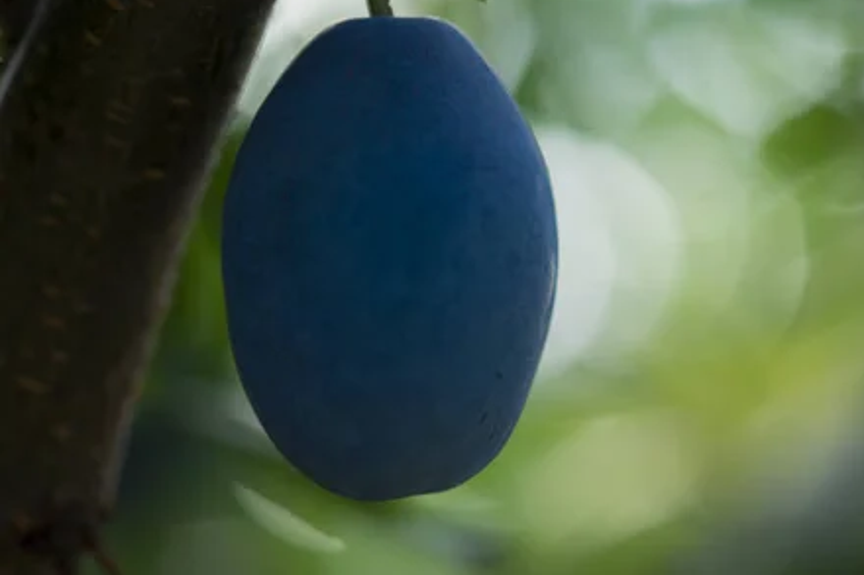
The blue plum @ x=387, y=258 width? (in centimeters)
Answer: 3.3
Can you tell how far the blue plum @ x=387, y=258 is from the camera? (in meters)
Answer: 0.237
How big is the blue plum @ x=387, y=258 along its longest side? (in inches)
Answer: 1.9
